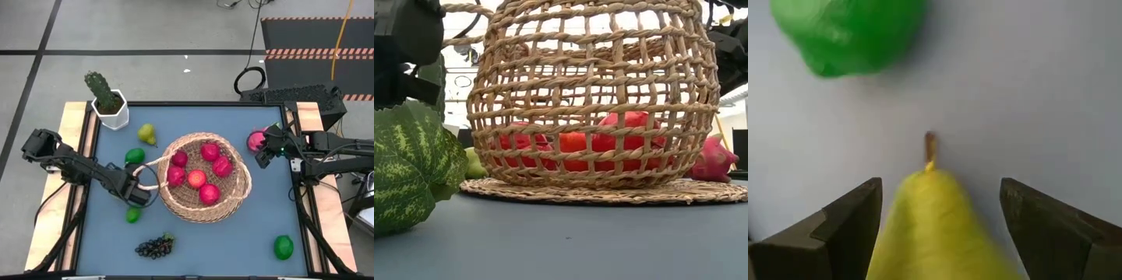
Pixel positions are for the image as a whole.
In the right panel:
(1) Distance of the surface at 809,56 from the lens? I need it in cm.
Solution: Somewhere near 11.3 centimeters.
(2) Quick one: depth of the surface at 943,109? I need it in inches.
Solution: The camera is 5.5 inches from the surface at 943,109.
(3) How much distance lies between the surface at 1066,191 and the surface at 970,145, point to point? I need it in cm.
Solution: The distance is about 5.1 centimeters.
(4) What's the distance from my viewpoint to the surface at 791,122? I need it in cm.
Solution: Its depth is about 16.9 centimeters.
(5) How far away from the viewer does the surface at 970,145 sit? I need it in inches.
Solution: 5.4 inches.
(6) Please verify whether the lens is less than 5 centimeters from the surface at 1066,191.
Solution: No
